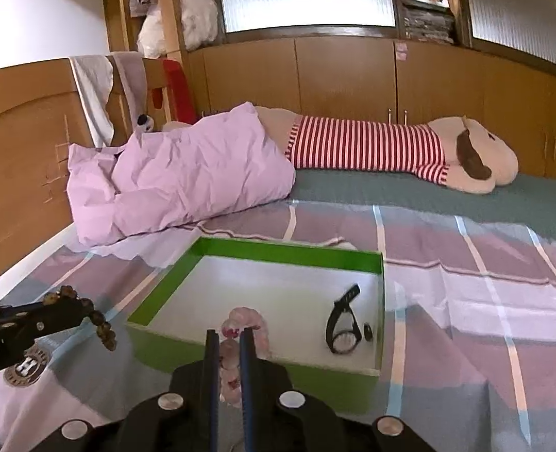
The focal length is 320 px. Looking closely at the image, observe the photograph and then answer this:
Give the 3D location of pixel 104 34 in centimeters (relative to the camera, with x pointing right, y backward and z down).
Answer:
(-139.0, -207.1, -170.8)

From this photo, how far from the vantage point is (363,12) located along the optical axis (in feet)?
3.41

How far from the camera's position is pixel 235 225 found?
67.8 centimetres

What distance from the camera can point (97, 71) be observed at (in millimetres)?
704

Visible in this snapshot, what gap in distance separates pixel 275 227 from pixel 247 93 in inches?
30.60

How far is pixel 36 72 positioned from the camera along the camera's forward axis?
0.51 m

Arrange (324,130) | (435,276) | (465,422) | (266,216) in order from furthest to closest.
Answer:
1. (324,130)
2. (266,216)
3. (435,276)
4. (465,422)

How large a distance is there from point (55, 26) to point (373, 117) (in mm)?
2248

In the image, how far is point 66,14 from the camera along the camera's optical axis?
1614 millimetres

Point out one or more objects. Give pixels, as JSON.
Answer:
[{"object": "pale pink bead bracelet", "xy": [236, 330]}, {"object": "green box", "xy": [381, 294]}]

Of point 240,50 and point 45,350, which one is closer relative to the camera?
point 45,350

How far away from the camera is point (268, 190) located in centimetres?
74.3

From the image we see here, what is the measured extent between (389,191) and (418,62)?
0.61 meters

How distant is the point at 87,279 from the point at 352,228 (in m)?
0.53

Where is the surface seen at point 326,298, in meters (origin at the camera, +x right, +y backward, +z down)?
(0.071, -0.440, 0.101)

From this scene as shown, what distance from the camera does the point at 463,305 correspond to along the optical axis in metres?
0.41

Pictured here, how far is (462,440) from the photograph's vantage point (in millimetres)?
221

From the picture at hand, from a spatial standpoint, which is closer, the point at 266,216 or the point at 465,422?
the point at 465,422
